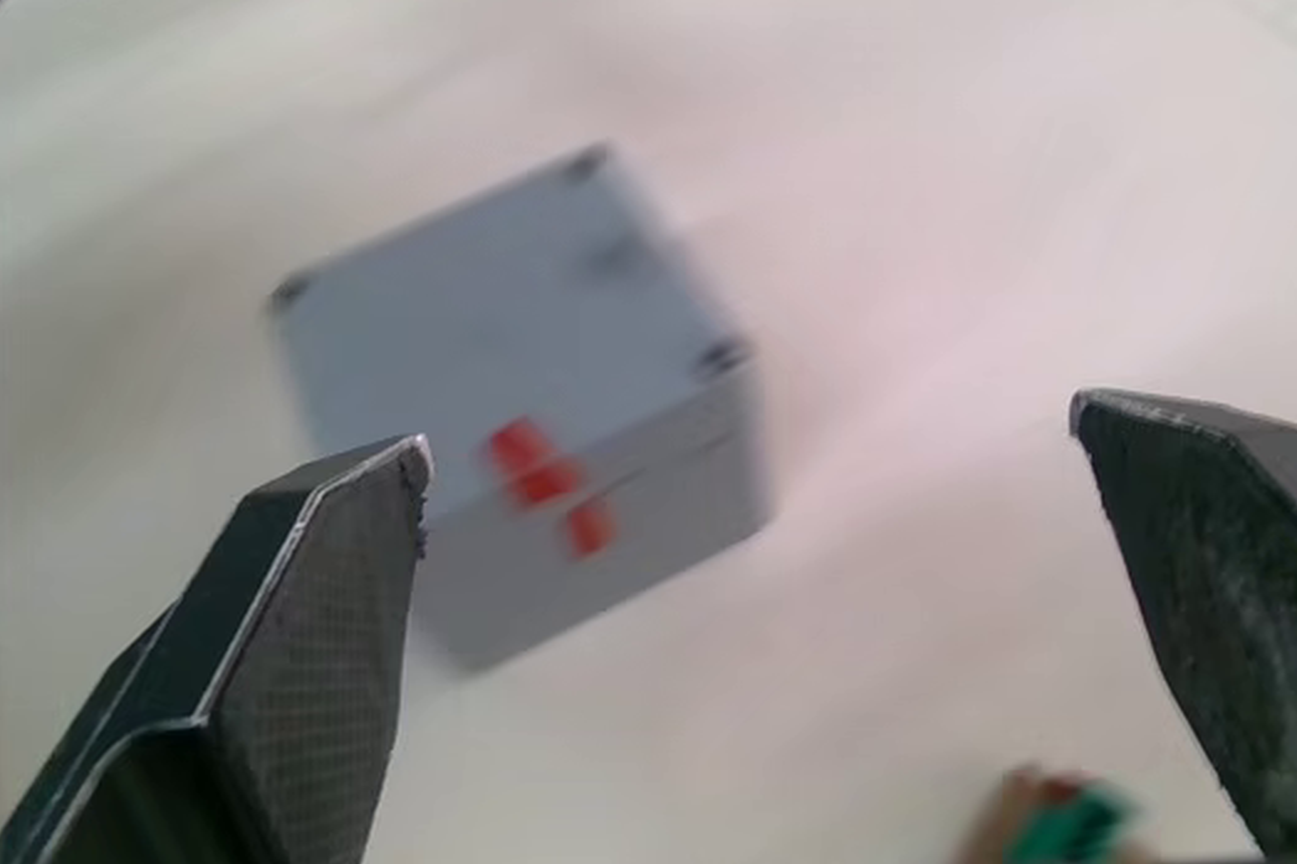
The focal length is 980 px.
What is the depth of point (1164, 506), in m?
0.086
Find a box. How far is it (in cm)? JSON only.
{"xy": [525, 399], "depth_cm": 17.0}
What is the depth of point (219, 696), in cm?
6.0
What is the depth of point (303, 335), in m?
0.181
